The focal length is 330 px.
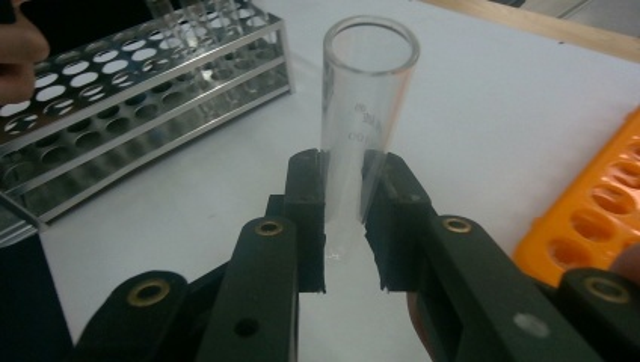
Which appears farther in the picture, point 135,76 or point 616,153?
point 135,76

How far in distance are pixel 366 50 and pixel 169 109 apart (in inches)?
9.19

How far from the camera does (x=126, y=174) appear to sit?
276 mm

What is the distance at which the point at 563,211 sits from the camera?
6.39 inches

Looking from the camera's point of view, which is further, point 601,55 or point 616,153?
point 601,55

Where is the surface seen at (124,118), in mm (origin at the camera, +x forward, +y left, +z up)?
(259, 154, 51)

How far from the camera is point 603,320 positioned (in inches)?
2.05

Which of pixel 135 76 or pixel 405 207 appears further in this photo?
pixel 135 76

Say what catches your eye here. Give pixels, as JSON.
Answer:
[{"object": "clear glass test tube", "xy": [361, 128]}]

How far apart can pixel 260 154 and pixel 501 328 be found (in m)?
0.245

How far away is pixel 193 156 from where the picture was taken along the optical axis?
0.929 feet

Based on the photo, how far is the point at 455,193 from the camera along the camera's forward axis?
0.765ft

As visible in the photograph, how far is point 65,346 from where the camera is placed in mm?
194

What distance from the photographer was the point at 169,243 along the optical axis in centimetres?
22.7

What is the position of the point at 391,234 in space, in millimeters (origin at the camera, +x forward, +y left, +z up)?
(79, -18, -13)

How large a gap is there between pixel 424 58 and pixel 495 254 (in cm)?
33.3

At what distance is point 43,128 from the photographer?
0.210 m

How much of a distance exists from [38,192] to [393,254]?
28.4 centimetres
